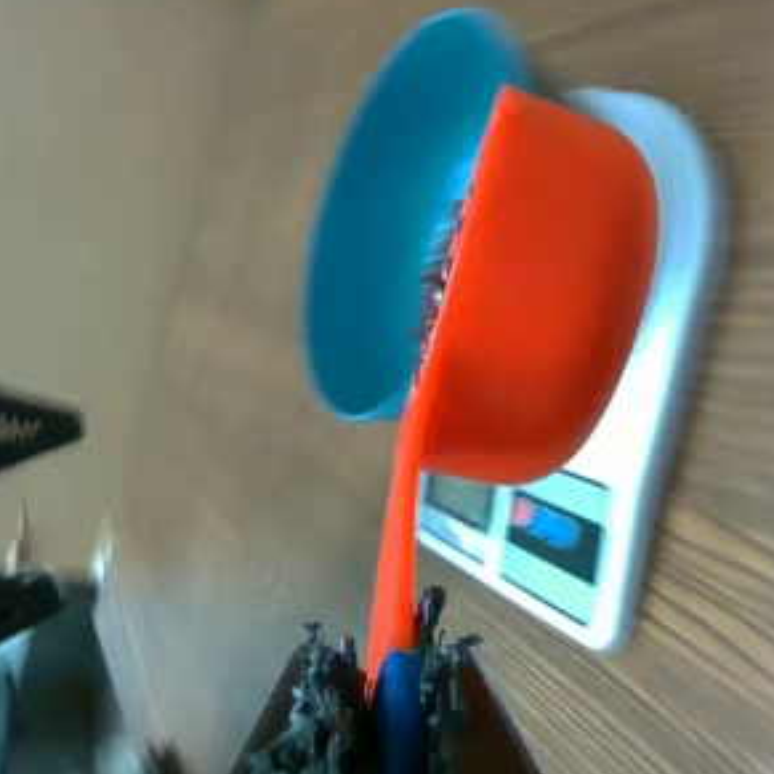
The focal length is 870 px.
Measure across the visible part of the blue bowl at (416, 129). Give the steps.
True span ~ 16.9 cm
Edges: (324, 398), (479, 8)
Span in the image = sqrt((479 - 324)**2 + (398 - 8)**2) = 420 px
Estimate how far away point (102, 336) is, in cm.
104.7
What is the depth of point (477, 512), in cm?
40.2
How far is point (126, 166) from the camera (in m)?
1.013
